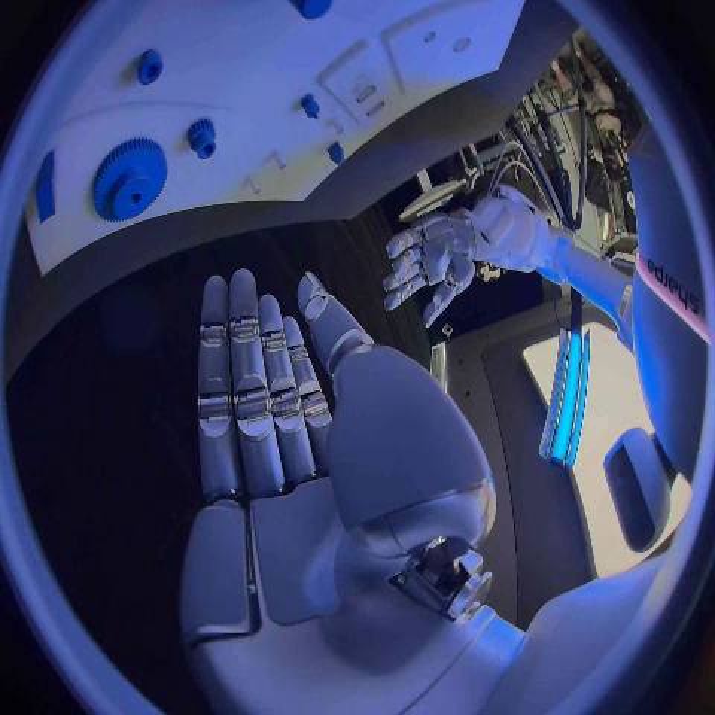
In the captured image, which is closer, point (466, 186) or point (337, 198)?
point (337, 198)

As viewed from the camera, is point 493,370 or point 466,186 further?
point 493,370

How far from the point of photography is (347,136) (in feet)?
0.725

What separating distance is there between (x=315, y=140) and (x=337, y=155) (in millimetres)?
43

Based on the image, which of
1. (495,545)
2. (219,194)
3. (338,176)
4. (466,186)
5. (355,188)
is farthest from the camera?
(466,186)

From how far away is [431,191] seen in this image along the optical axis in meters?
1.329

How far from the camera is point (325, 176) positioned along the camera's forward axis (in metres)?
0.304

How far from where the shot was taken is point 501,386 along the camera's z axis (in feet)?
5.764

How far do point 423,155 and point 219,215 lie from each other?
51.2 cm

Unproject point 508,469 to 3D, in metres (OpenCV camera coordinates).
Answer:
(1.232, 0.714, 1.199)

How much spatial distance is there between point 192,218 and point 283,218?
23.7 cm

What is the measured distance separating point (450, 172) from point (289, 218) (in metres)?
1.605

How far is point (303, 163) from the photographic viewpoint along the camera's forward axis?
9.07 inches

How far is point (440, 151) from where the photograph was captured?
42.5cm

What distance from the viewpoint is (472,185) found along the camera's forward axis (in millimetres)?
1060

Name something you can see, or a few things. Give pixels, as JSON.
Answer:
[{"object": "gear", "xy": [128, 178]}, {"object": "white board", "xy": [298, 60]}]

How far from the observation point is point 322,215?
1.694 feet

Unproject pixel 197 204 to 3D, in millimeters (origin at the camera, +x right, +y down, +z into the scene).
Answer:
(-176, -138, 160)
